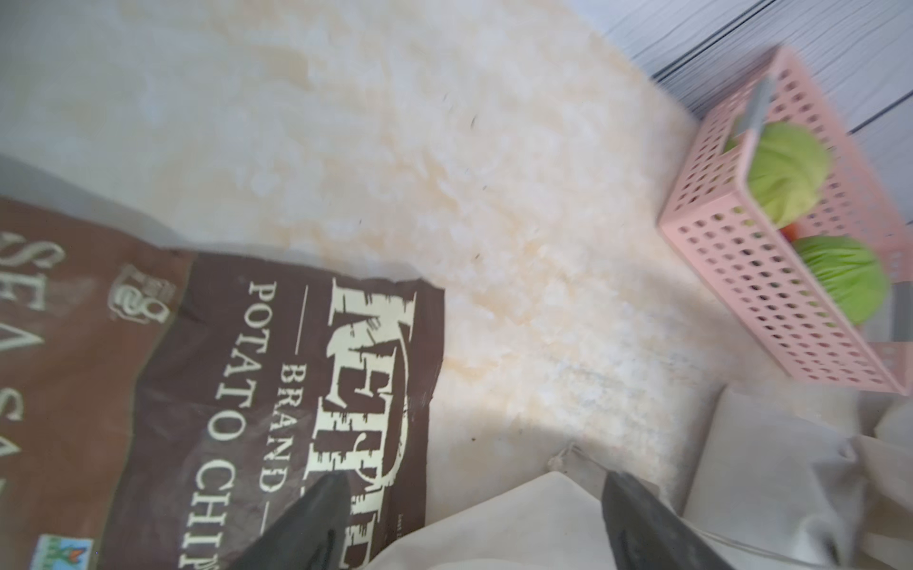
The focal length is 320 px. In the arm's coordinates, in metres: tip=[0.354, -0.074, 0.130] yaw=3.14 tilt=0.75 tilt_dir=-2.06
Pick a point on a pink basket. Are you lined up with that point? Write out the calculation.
Pink basket: at (714, 224)
Going straight down, the gripper lands at: (399, 426)
Offset right in the picture ~ 0.255 m
Offset up in the picture ~ 0.142 m
Picture right, in the arm's axes = (cos(yaw), sin(yaw)) = (cos(3.14), sin(3.14)) = (-1.000, 0.002)
Picture up, in the arm's axes = (-sin(yaw), cos(yaw)) = (-0.002, -1.000)
Move = offset right * picture right + offset up * picture up = 0.255 * (-1.000, 0.002) + 0.142 * (-0.002, -1.000) = (-0.255, -0.141) m
New position = tip + move = (0.354, -0.074) + (-0.255, -0.141) = (0.099, -0.215) m
Distance to move = sqrt((-0.255)**2 + (-0.141)**2) = 0.291 m
Lined up (within 0.02 m)? 0.291 >= 0.02, so no
